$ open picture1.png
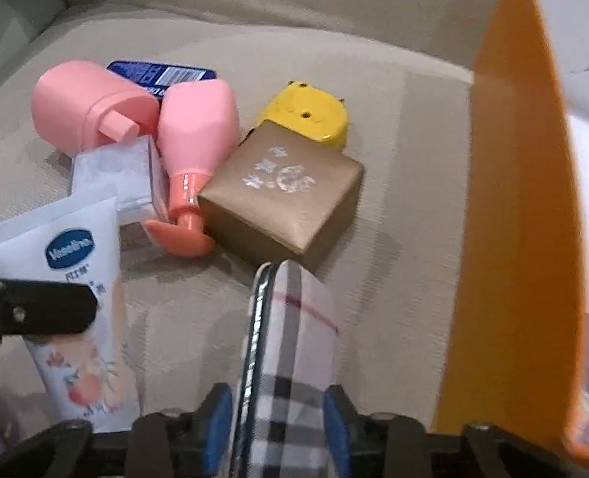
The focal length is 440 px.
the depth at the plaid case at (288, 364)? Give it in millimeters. 124 millimetres.
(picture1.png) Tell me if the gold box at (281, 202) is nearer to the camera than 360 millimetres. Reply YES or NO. YES.
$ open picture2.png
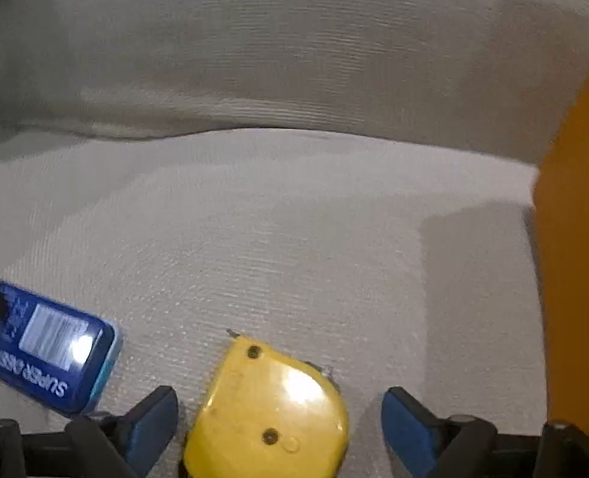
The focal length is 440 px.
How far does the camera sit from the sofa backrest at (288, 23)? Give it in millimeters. 200 millimetres.
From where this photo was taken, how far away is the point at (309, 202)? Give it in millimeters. 219 millimetres.
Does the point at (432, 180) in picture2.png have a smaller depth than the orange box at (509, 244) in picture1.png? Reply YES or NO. NO.
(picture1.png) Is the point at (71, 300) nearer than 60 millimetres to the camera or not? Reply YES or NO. NO.
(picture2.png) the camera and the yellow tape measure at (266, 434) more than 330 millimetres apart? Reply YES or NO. NO.
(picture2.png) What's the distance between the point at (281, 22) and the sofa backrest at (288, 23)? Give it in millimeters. 4 millimetres.
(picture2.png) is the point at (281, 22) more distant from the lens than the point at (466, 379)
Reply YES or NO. YES.
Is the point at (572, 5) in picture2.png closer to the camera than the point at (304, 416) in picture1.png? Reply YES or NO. NO.
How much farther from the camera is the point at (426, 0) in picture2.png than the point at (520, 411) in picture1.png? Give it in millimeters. 71 millimetres.
